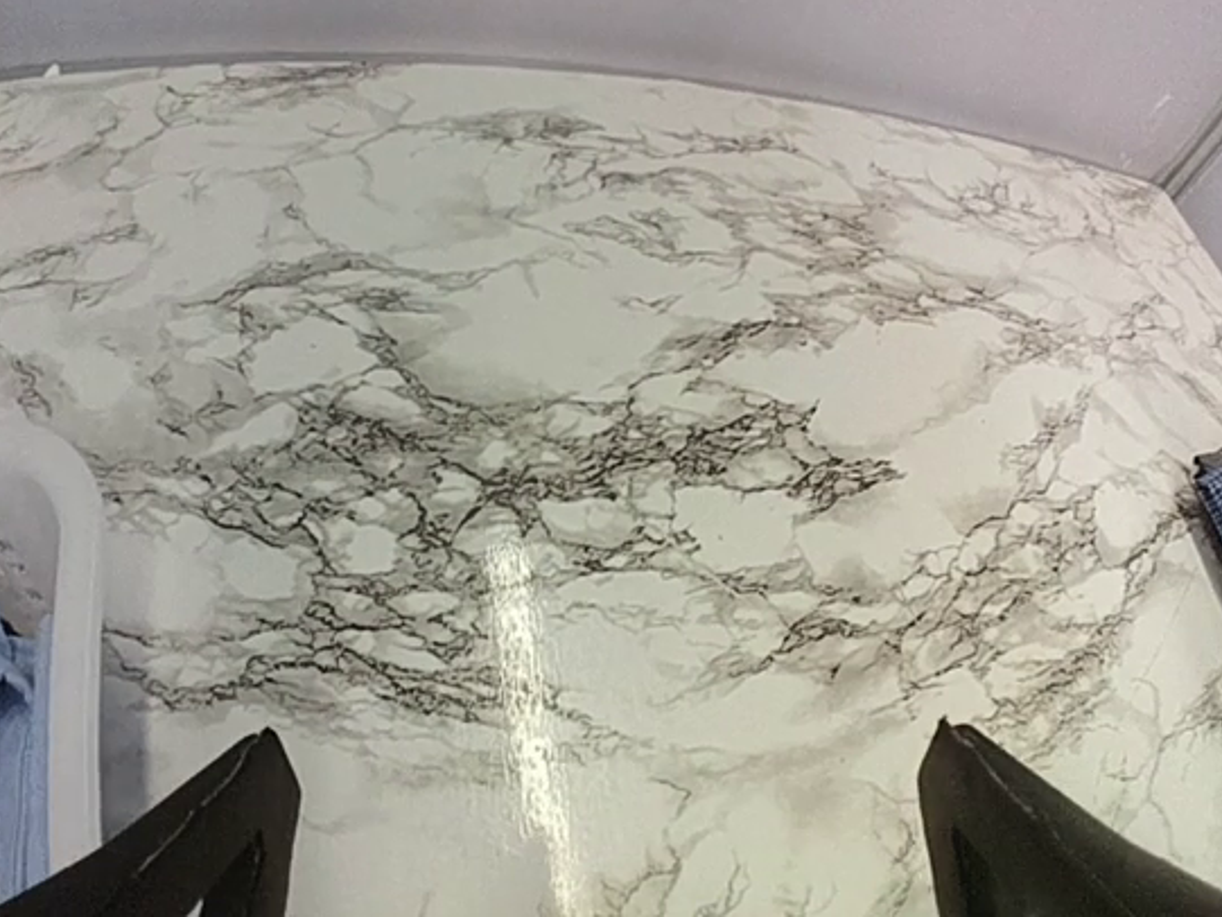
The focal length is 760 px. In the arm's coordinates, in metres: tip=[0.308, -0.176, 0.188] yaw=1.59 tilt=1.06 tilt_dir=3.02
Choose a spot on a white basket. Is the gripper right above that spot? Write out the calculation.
White basket: at (28, 488)
Spot straight below the gripper: (492, 828)
Error right in the image: about -0.144 m
Error up in the image: about 0.066 m
Image right, in the arm's axes = (cos(yaw), sin(yaw)) = (cos(1.59), sin(1.59)) = (-0.019, 1.000)
Image up, in the arm's axes = (-sin(yaw), cos(yaw)) = (-1.000, -0.019)
Move = error right * image right + error up * image up = -0.144 * (-0.019, 1.000) + 0.066 * (-1.000, -0.019) = (-0.063, -0.145) m
Target = tip + move = (0.308, -0.176) + (-0.063, -0.145) = (0.245, -0.321) m
Distance to move = sqrt((-0.063)^2 + (-0.145)^2) = 0.158 m
Lined up (within 0.02 m)? 0.158 >= 0.02, so no
